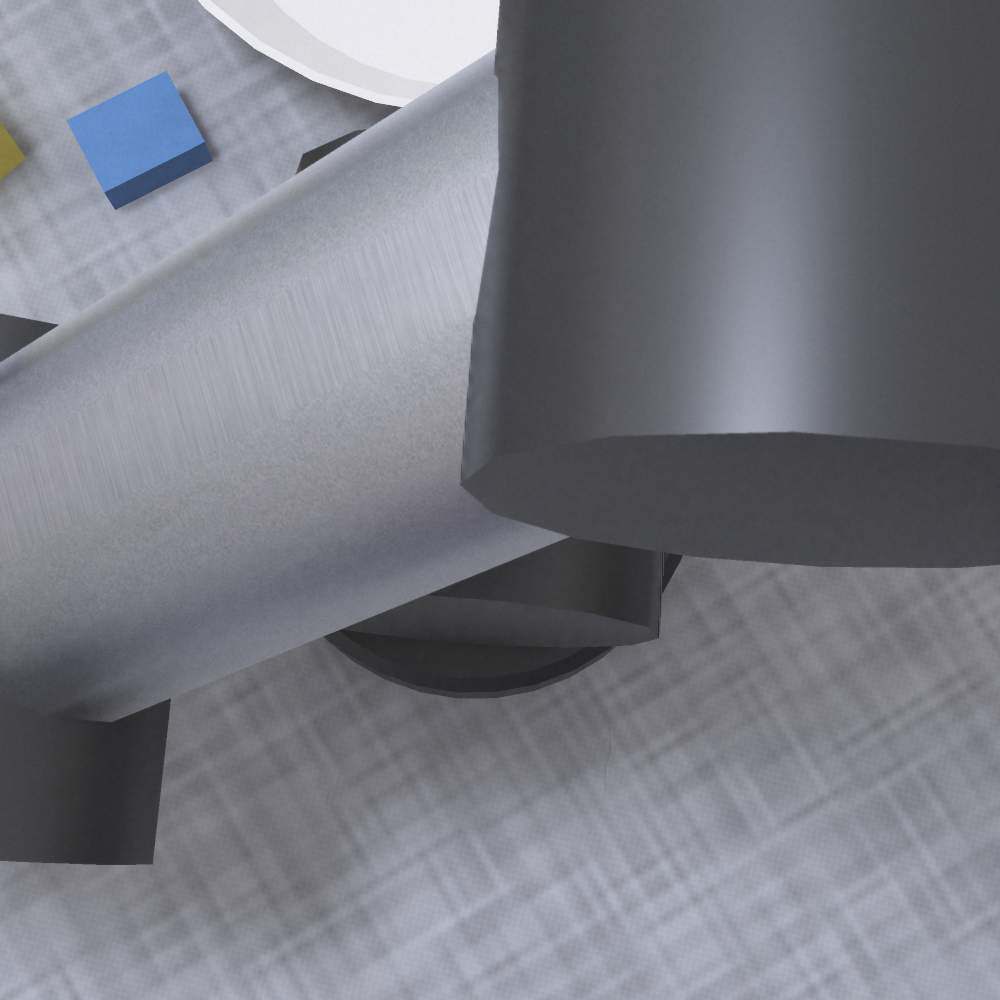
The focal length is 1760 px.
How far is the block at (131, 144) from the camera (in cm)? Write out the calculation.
Real size ≈ 3.6 cm
Endpoints: (90, 165), (190, 115)
Apparent size = √((190 - 90)² + (165 - 115)²) = 112 px
Distance = focal length · real size / apparent size = 1760 · 3.6 / 112 = 56.6 cm
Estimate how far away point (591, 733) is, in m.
0.553
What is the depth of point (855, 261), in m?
0.216
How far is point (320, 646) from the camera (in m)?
0.557
